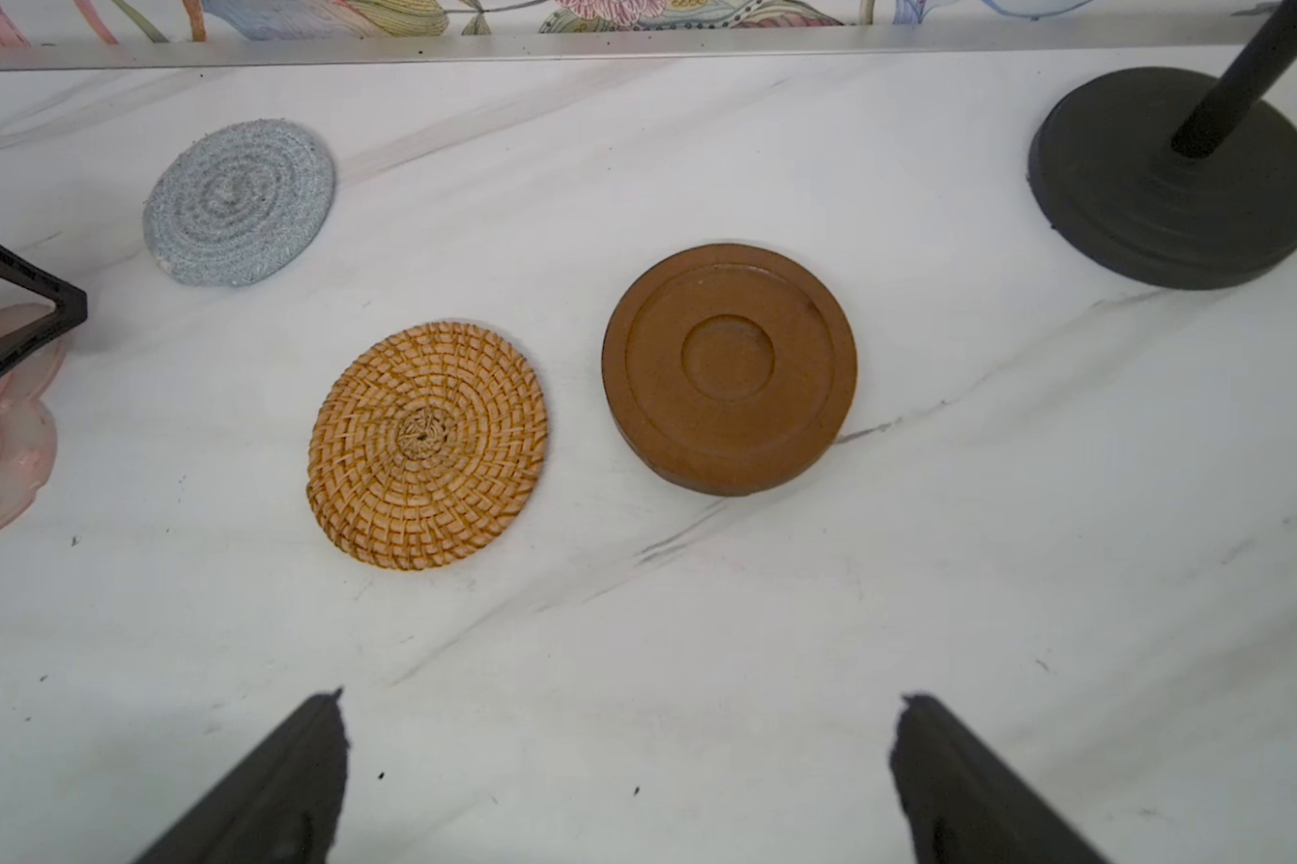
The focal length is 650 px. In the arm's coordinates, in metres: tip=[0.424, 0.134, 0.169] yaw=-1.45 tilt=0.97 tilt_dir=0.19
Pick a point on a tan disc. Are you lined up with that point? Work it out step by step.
Tan disc: at (428, 444)
Where the gripper would land if lowered straight down: (667, 755)
Offset right in the image ≈ -0.102 m
Offset up in the image ≈ 0.112 m
Image right, in the arm's axes = (cos(yaw), sin(yaw)) = (cos(-1.45), sin(-1.45)) = (0.121, -0.993)
Image up, in the arm's axes = (-sin(yaw), cos(yaw)) = (0.993, 0.121)
Move = offset right · image right + offset up · image up = -0.102 · (0.121, -0.993) + 0.112 · (0.993, 0.121) = (0.099, 0.115) m
Goal = tip + move = (0.424, 0.134) + (0.099, 0.115) = (0.523, 0.249) m
Distance to move = √(0.099² + 0.115²) = 0.152 m
Lined up (within 0.02 m)? 0.152 ≥ 0.02, so no
